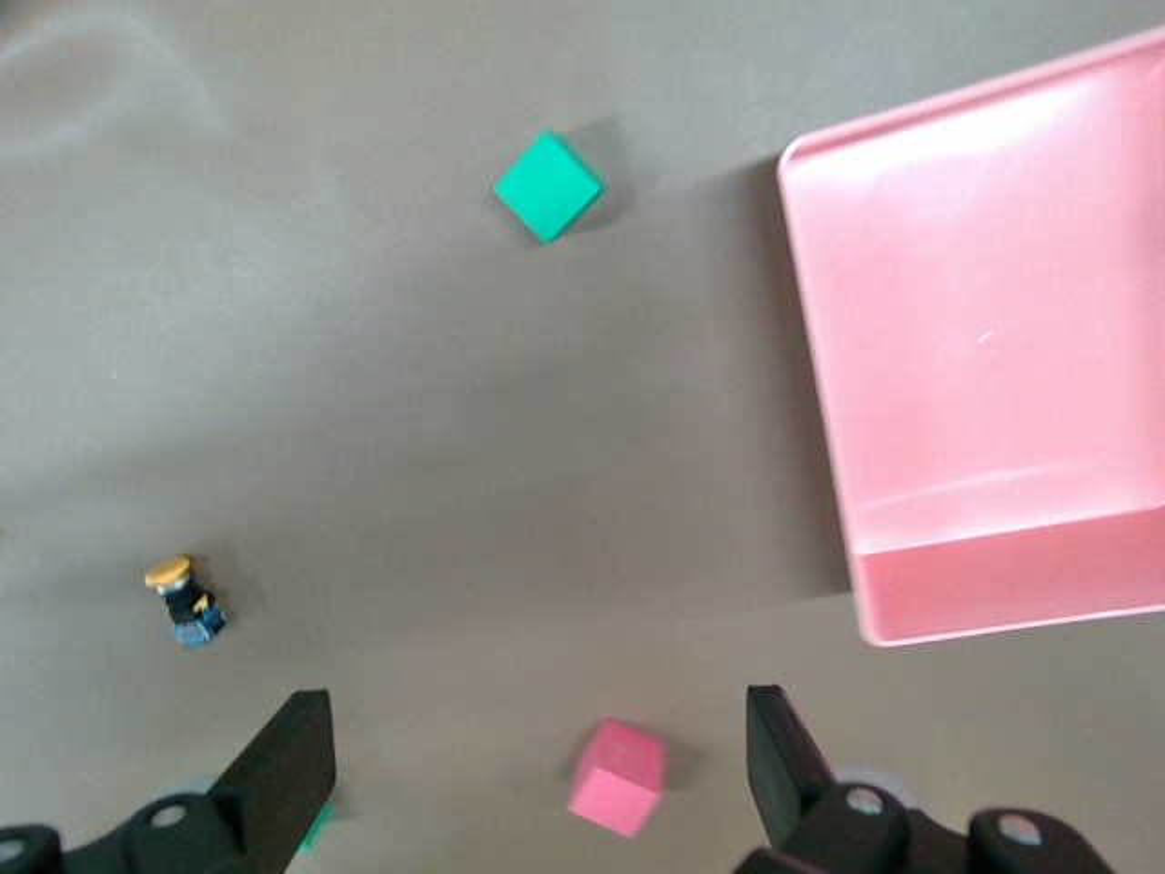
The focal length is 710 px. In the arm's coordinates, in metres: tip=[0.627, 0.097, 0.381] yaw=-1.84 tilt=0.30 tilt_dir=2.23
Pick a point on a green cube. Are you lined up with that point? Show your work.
Green cube: pixel (548, 186)
Going straight down, the gripper lands at: (659, 345)
Error right in the picture ~ -0.068 m
Error up in the picture ~ 0.110 m
Picture right, in the arm's axes = (cos(yaw), sin(yaw)) = (cos(-1.84), sin(-1.84)) = (-0.266, -0.964)
Picture up, in the arm's axes = (-sin(yaw), cos(yaw)) = (0.964, -0.266)
Move = error right * picture right + error up * picture up = -0.068 * (-0.266, -0.964) + 0.110 * (0.964, -0.266) = (0.124, 0.036) m
New position = tip + move = (0.627, 0.097) + (0.124, 0.036) = (0.751, 0.133) m
Length of the move = sqrt(0.124**2 + 0.036**2) = 0.129 m
Lined up (within 0.02 m)? 0.129 >= 0.02, so no
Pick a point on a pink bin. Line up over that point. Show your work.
Pink bin: pixel (976, 228)
Going straight down, the gripper lands at: (659, 345)
Error right in the picture ~ 0.202 m
Error up in the picture ~ 0.083 m
Picture right, in the arm's axes = (cos(yaw), sin(yaw)) = (cos(-1.84), sin(-1.84)) = (-0.266, -0.964)
Picture up, in the arm's axes = (-sin(yaw), cos(yaw)) = (0.964, -0.266)
Move = error right * picture right + error up * picture up = 0.202 * (-0.266, -0.964) + 0.083 * (0.964, -0.266) = (0.026, -0.217) m
New position = tip + move = (0.627, 0.097) + (0.026, -0.217) = (0.653, -0.120) m
Length of the move = sqrt(0.026**2 + (-0.217)**2) = 0.219 m
Lined up to begin with (within 0.02 m)? 0.219 >= 0.02, so no
